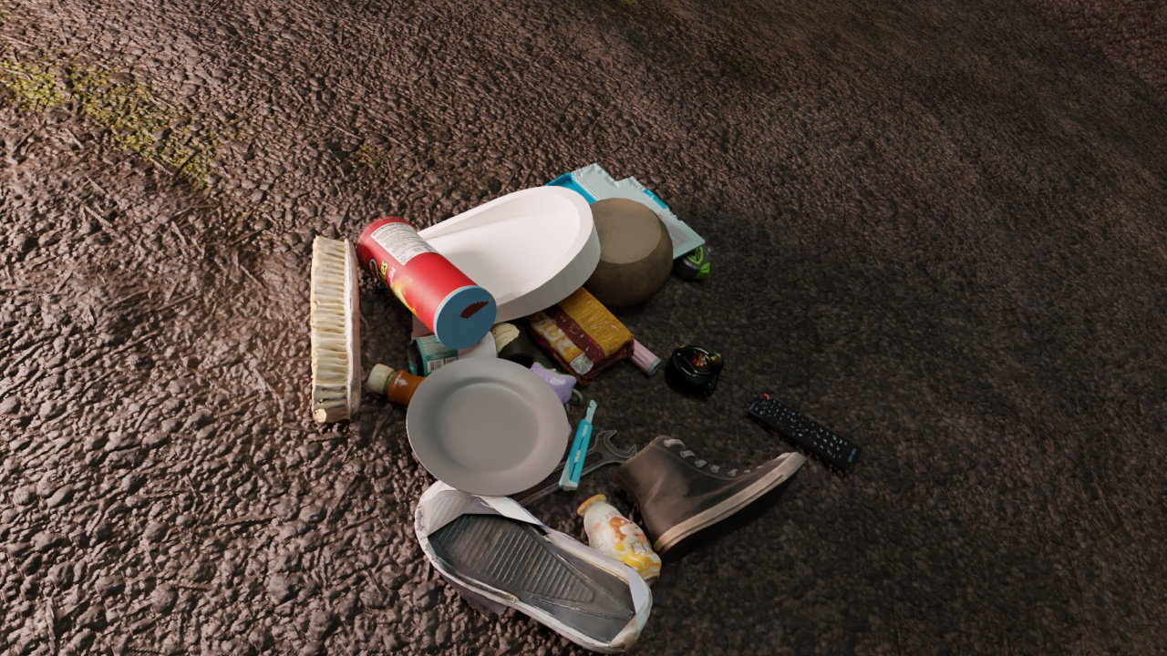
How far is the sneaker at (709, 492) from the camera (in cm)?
97.8
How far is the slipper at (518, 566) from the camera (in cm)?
85.5
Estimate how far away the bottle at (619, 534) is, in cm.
90.1
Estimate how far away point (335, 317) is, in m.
0.97
